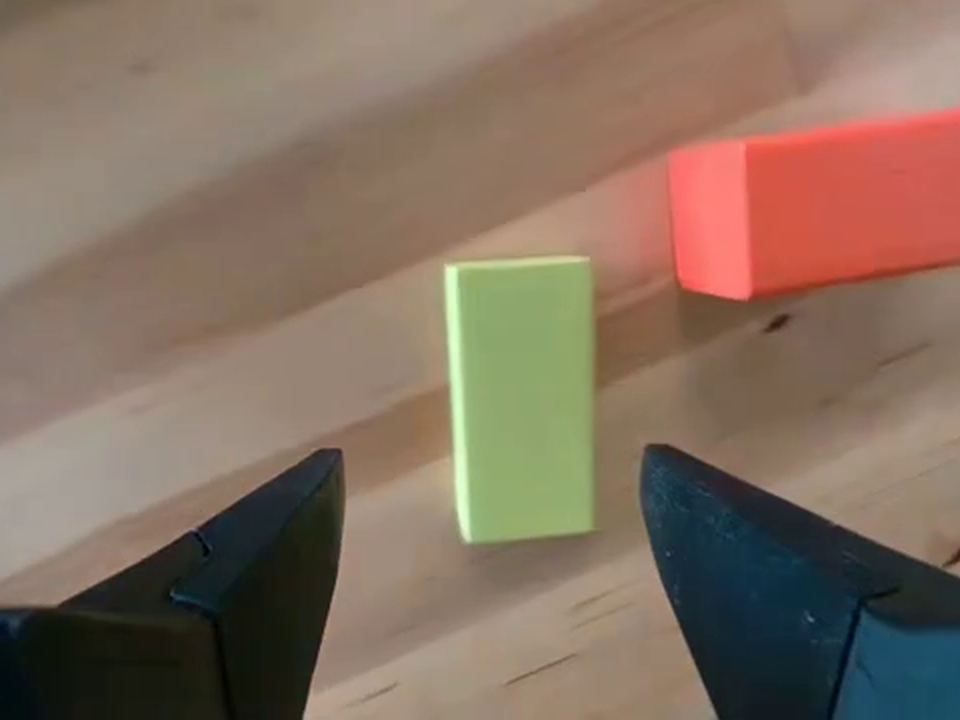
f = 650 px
Scanning this image left to right, as in English, would you reach the red bar at (859, 197) after or before the centre?
after
To widen the gap between the red bar at (859, 197) and the yellow-green bar at (521, 397) by moving only the yellow-green bar at (521, 397), should it be shoved left or right in the image?
left
Suppose the gripper picks items starting from the bottom of the frame and working up. Which of the red bar at (859, 197) or the yellow-green bar at (521, 397) does it pick first?
the yellow-green bar
Turn the image a quarter turn anticlockwise: which of the yellow-green bar at (521, 397) or the red bar at (859, 197) is then nearer the left-hand edge?
the red bar
